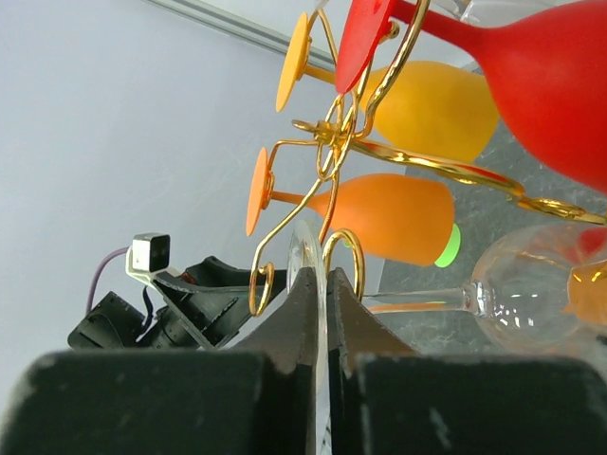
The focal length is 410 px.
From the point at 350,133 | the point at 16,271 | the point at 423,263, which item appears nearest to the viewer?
the point at 350,133

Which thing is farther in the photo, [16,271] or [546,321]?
[16,271]

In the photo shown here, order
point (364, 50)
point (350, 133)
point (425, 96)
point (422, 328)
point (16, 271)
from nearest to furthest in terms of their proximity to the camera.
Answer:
point (364, 50) → point (350, 133) → point (425, 96) → point (422, 328) → point (16, 271)

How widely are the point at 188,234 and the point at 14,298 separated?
1.012 feet

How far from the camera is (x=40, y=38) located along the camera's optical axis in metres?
0.74

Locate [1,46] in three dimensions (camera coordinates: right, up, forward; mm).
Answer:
(-511, 307, 725)

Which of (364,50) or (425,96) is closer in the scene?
(364,50)

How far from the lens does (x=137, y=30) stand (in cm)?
77.8

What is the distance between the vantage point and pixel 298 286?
12.1 centimetres

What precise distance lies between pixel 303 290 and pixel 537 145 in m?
0.13

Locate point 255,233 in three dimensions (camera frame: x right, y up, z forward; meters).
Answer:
(-0.096, -0.013, 0.849)

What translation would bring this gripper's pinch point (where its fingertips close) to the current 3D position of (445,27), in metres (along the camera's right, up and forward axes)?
(0.051, 0.099, 0.015)

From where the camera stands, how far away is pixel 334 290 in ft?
0.38

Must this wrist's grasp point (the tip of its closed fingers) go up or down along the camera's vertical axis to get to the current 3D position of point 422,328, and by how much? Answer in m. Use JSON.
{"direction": "down", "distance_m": 0.146}

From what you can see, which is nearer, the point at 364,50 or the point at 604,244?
the point at 364,50

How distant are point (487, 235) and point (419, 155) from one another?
0.37 m

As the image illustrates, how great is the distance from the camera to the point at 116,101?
774 mm

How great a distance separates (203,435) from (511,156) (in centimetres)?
61.0

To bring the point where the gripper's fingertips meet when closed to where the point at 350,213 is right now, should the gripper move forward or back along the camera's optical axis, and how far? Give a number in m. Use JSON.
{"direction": "forward", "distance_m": 0.198}

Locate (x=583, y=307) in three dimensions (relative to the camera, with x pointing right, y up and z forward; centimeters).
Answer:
(11.9, -3.4, 16.5)

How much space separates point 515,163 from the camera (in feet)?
1.77

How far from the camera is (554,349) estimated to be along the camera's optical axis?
16.8 centimetres

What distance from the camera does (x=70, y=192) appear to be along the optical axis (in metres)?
0.76

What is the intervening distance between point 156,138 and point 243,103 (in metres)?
0.18

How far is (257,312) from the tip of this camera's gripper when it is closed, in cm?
28.3

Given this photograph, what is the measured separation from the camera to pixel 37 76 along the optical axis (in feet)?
2.42
